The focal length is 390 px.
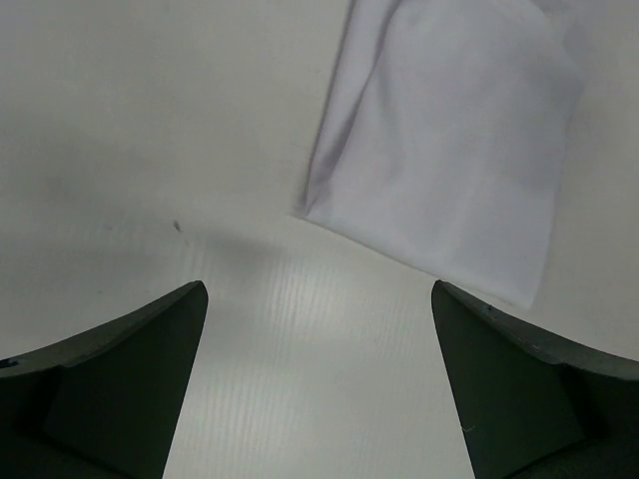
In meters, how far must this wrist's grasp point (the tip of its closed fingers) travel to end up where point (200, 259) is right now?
0.096

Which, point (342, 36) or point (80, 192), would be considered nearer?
point (80, 192)

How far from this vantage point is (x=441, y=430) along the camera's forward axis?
0.283 meters

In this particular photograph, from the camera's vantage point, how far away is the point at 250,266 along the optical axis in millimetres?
232

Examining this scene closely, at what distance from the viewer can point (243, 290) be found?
23.1 centimetres

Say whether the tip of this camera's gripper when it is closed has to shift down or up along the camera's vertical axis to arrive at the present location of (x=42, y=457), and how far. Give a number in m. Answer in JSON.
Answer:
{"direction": "down", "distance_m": 0.019}

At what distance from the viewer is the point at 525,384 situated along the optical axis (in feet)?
0.263

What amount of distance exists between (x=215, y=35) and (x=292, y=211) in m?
0.110

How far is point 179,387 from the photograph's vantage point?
124 millimetres

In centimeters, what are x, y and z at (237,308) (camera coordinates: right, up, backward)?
(-4.4, -3.5, -23.0)

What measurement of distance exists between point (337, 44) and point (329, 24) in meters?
0.013

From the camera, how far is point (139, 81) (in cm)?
21.0

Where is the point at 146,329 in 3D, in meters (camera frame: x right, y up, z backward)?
(-0.042, -0.021, -0.101)

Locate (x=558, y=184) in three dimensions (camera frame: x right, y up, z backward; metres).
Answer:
(0.211, 0.055, -0.326)

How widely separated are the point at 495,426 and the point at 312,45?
23.2cm

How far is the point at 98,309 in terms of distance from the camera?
0.205m

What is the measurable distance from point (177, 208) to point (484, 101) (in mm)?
239

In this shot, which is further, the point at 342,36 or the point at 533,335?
the point at 342,36

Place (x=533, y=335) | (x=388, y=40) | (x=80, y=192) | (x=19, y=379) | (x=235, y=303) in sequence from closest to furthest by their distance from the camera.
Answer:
(x=19, y=379) < (x=533, y=335) < (x=80, y=192) < (x=235, y=303) < (x=388, y=40)

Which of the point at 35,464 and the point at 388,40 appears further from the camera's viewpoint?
the point at 388,40

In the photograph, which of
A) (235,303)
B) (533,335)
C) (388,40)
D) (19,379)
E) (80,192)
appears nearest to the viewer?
(19,379)

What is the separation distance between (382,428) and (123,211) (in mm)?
214

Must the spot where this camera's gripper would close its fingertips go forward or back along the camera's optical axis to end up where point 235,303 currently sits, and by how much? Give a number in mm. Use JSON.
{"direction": "forward", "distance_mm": 80}

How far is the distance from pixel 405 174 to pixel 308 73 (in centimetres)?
9.2

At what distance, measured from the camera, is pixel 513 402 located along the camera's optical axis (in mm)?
86

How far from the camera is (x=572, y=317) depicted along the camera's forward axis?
331 millimetres

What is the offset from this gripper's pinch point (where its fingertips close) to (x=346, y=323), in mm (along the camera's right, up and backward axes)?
(24, -32, -105)
